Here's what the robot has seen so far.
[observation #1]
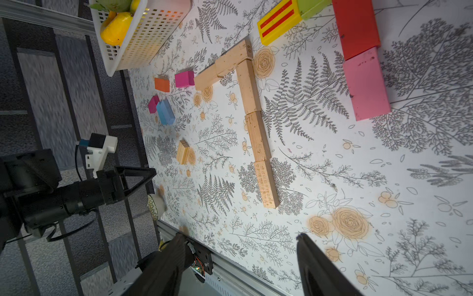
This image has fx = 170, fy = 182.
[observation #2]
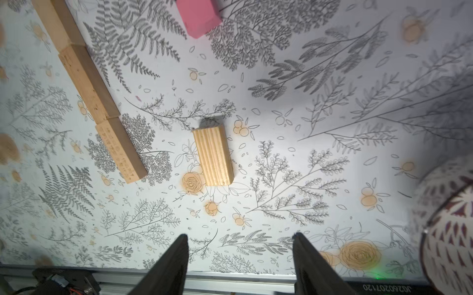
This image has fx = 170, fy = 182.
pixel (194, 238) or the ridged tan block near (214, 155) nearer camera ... The ridged tan block near (214, 155)
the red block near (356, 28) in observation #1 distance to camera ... 6.5 inches
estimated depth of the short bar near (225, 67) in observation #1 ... 11.4 inches
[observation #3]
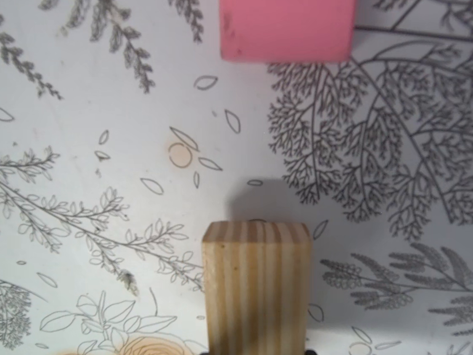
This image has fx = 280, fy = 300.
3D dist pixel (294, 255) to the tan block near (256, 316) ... 0.8 inches
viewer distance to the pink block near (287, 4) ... 2.5 inches
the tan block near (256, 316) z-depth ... 3.0 inches
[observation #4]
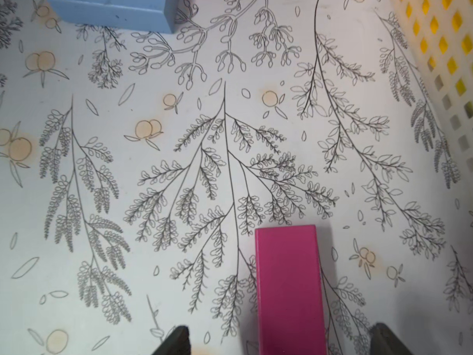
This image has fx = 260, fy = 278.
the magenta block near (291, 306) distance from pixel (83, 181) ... 4.8 inches
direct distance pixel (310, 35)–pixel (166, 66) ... 3.6 inches
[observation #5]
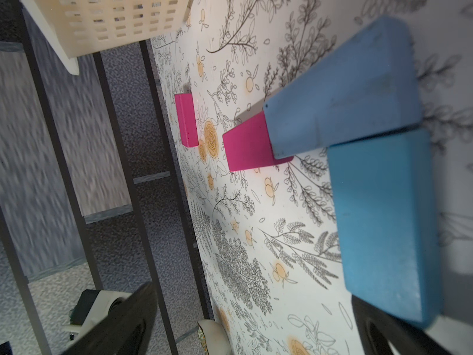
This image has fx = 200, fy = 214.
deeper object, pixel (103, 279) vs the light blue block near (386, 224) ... Pixel (103, 279)
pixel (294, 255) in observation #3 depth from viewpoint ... 2.8 inches
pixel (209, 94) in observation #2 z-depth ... 6.6 inches
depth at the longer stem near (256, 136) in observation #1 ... 10.6 inches
